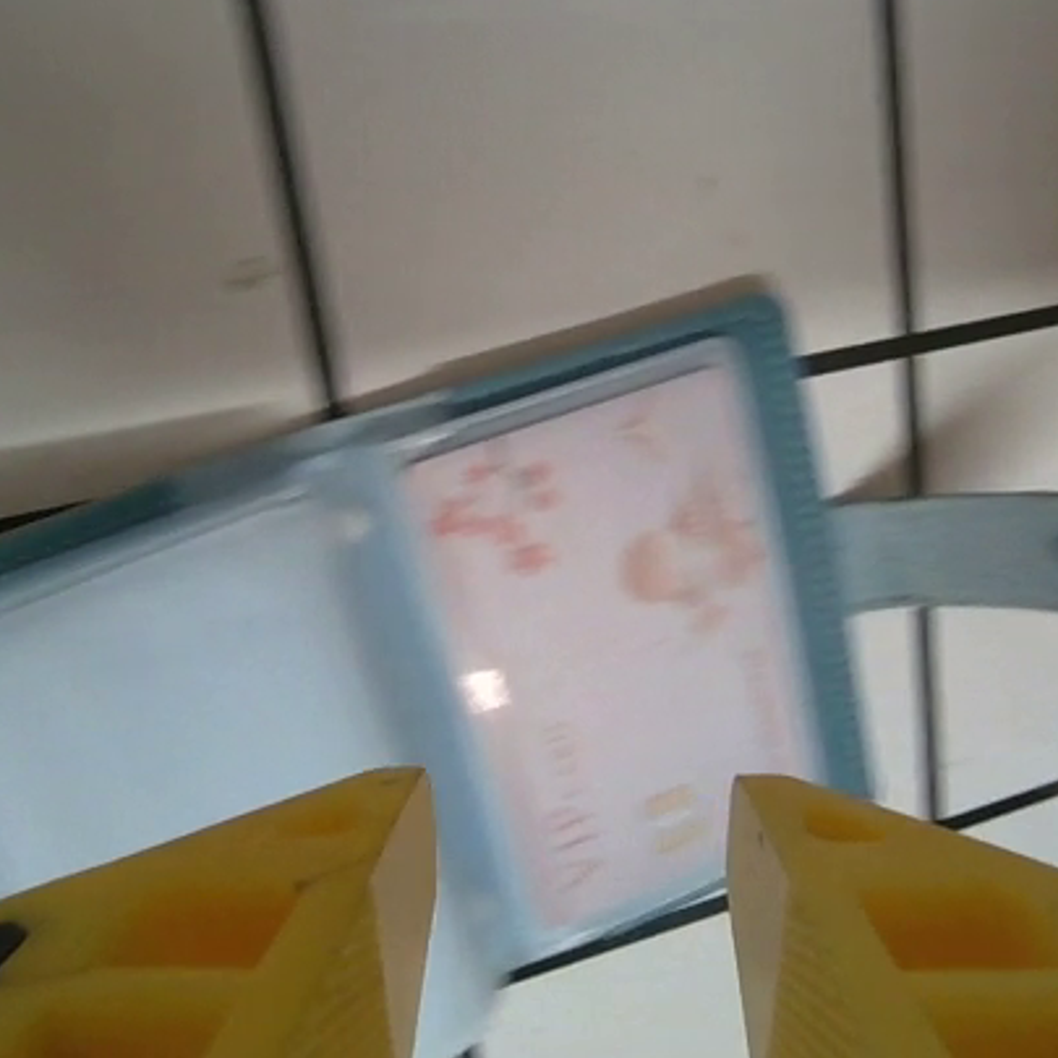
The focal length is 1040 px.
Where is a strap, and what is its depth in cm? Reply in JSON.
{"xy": [1051, 549], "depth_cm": 17.3}
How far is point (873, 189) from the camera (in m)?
0.175
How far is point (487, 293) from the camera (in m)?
0.160
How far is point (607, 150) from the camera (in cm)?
16.0
